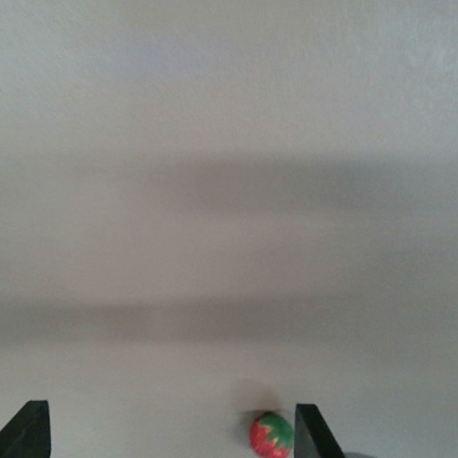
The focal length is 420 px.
Along the direction of approach, how far does the small red strawberry lie ahead of the tips? Tell me briefly.
Approximately 0.116 m.
From the hand camera, give the small red strawberry's vertical offset from the gripper centerline. Tell me briefly.
Moving 0.077 m down aligns it.
My fingers vs the small red strawberry: how far apart, left to right? Tell me briefly.
0.059 m to the right, more or less.
